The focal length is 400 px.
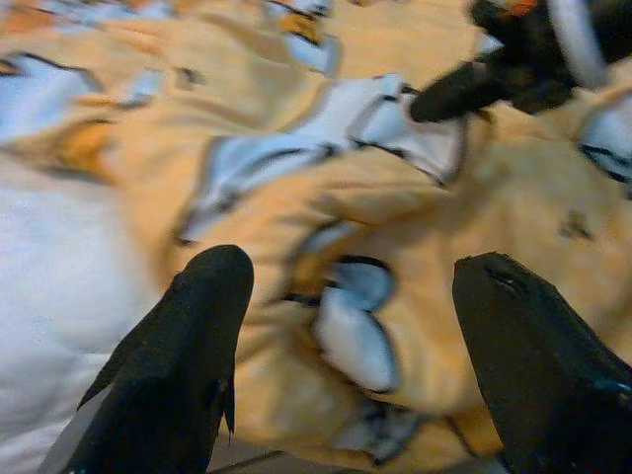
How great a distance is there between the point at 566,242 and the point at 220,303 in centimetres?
31.8

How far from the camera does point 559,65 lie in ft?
0.690

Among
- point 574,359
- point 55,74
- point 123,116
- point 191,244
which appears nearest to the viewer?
point 574,359

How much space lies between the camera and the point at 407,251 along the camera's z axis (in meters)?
0.296

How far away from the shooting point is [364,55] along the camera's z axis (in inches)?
16.21

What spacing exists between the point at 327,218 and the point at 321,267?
0.031 m

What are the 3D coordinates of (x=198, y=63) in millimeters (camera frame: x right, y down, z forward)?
(-98, -141, 323)

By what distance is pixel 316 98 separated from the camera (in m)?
0.370

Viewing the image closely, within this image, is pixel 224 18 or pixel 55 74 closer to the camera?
pixel 224 18

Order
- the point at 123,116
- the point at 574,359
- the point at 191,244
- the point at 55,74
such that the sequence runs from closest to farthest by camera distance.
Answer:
the point at 574,359
the point at 191,244
the point at 123,116
the point at 55,74

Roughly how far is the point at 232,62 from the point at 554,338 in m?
0.335

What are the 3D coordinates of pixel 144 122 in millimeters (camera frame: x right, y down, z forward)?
(-132, -86, 300)

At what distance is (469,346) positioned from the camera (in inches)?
3.77

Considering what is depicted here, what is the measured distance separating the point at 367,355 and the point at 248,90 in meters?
0.235

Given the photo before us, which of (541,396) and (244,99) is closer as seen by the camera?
(541,396)

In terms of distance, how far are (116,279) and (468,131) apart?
281mm

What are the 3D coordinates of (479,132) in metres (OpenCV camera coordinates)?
(0.111, -0.073, 0.280)

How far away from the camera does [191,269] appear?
3.46 inches

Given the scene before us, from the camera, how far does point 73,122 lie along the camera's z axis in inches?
14.47

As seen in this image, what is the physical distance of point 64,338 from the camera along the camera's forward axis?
298 mm

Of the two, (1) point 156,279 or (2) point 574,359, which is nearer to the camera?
(2) point 574,359

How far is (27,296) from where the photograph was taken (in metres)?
0.316

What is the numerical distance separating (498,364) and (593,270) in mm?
301
